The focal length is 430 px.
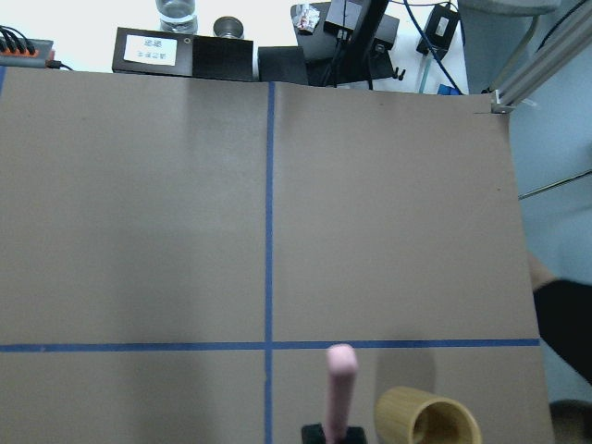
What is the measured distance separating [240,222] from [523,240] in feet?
1.433

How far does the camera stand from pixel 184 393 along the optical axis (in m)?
0.553

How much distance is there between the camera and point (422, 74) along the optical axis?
83.3 cm

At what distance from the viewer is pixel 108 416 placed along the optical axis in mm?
535

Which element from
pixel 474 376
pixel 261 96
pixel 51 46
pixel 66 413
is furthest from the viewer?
pixel 51 46

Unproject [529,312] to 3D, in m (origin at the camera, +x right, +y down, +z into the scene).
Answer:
(0.348, 0.137, 0.639)

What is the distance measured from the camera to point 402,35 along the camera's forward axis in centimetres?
85.2

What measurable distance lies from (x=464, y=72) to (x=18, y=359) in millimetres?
885

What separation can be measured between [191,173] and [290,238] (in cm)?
17.4

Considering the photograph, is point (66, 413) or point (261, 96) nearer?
point (66, 413)

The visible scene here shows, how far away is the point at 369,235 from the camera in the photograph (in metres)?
0.638

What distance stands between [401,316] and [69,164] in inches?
20.55

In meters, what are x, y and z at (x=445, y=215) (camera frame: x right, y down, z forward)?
(0.229, -0.007, 0.661)

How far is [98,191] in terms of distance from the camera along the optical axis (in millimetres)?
604

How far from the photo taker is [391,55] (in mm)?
836

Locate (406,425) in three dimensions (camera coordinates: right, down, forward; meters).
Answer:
(0.124, 0.233, 0.485)

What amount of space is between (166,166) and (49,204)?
0.167 meters

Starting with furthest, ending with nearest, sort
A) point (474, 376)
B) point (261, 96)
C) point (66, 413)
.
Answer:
1. point (261, 96)
2. point (474, 376)
3. point (66, 413)

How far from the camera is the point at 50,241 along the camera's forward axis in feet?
1.899

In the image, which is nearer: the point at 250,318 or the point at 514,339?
the point at 250,318

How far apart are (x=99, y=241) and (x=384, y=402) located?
0.444 meters

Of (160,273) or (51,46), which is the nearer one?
(160,273)

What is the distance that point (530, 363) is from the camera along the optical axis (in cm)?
61.9
